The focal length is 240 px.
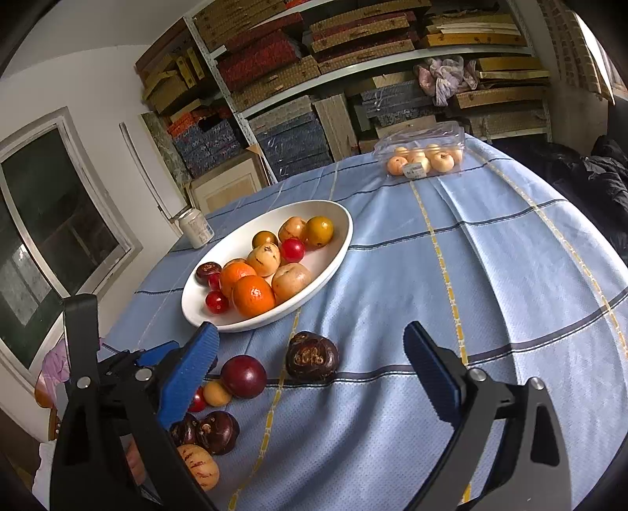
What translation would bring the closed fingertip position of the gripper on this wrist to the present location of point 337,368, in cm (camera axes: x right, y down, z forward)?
(2.1, 5.2, 5.0)

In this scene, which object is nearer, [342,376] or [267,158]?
[342,376]

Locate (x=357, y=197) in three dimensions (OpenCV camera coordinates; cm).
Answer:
(8.3, -10.9, 41.1)

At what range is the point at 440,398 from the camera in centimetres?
6.7

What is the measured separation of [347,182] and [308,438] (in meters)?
0.46

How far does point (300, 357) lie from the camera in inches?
7.17

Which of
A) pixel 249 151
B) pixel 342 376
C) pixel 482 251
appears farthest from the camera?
pixel 249 151

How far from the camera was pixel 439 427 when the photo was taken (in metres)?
0.11

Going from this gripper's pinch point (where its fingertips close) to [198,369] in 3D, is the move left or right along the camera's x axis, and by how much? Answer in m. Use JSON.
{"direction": "left", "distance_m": 0.047}

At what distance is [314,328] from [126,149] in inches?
67.24

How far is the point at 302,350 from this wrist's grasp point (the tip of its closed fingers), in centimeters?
6.8

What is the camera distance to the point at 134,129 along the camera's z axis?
115.3 cm

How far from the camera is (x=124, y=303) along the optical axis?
1.06 meters

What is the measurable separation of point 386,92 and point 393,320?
127.9 centimetres

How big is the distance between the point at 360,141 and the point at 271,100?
0.56 m

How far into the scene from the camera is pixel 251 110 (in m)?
1.19

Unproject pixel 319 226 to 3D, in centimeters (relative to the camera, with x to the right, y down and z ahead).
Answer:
(1.2, -4.1, 30.0)

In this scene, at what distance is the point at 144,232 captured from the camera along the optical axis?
1275 millimetres

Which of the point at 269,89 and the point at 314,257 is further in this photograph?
the point at 269,89

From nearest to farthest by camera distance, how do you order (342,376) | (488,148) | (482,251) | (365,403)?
(365,403) < (342,376) < (482,251) < (488,148)

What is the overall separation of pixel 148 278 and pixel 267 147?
3.651 feet

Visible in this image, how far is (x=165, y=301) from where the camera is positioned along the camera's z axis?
408 mm

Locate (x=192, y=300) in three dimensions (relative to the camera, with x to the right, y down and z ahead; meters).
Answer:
(-0.166, 0.058, 0.308)

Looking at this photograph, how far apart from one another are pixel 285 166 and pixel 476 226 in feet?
4.42

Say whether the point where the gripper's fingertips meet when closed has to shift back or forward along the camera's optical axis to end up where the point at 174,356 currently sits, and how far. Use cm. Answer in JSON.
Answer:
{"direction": "back", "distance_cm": 5.1}

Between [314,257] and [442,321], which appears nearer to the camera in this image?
[442,321]

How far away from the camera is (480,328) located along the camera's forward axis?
0.492ft
